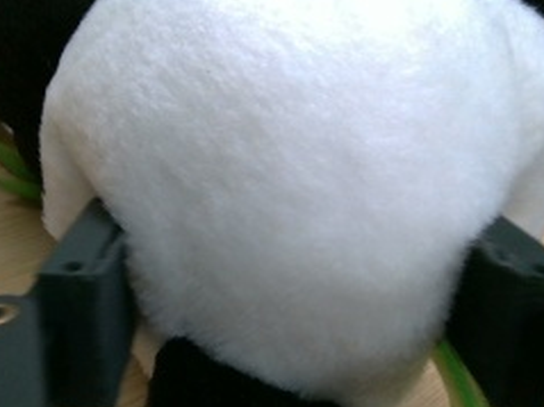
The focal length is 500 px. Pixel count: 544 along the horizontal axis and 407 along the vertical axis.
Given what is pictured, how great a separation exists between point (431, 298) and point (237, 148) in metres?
0.041

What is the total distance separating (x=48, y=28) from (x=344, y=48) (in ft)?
0.239

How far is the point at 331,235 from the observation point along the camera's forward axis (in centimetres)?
7.6

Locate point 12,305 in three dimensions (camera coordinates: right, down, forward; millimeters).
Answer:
(-37, 15, 68)

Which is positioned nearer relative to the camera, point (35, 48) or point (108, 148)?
point (108, 148)

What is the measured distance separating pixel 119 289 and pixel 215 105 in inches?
1.31

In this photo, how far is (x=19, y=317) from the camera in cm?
6.6

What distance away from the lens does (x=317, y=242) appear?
0.248ft

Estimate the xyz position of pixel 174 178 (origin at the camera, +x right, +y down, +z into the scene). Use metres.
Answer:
(-0.016, -0.004, 0.078)

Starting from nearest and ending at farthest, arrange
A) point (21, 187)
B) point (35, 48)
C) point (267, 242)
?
point (267, 242)
point (35, 48)
point (21, 187)

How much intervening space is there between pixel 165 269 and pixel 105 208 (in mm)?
17

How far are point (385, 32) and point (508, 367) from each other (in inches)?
2.10

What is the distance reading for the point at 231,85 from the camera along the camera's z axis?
75 millimetres

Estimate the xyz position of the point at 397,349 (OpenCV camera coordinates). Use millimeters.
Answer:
(21, 24, 84)

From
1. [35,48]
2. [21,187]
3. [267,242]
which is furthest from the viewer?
[21,187]

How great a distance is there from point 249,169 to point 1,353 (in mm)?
42

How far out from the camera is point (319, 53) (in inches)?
2.99

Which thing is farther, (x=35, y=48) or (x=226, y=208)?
(x=35, y=48)

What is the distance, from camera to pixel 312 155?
0.246ft

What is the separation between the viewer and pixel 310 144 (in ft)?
0.246

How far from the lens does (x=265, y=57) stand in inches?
2.97

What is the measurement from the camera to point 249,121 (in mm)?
75
